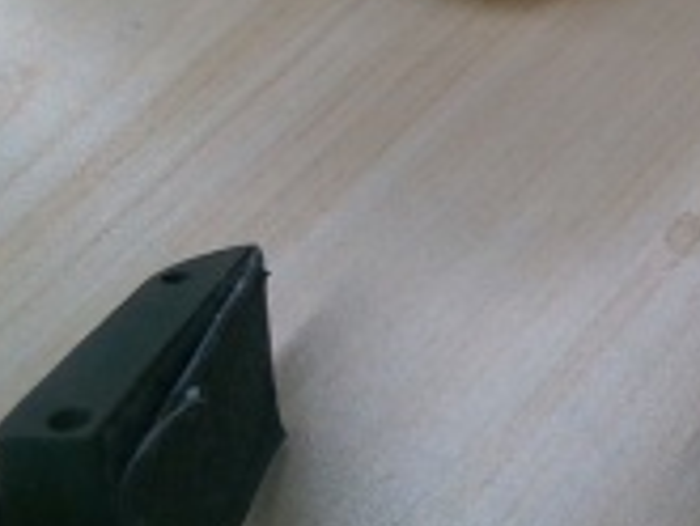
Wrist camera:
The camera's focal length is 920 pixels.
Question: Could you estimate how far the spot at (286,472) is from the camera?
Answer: approximately 10cm

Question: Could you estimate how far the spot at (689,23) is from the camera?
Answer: approximately 13cm

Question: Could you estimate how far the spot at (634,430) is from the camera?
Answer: approximately 10cm

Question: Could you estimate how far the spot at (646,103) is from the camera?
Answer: approximately 12cm

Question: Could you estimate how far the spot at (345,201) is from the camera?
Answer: approximately 12cm

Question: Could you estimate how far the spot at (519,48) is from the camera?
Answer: approximately 13cm

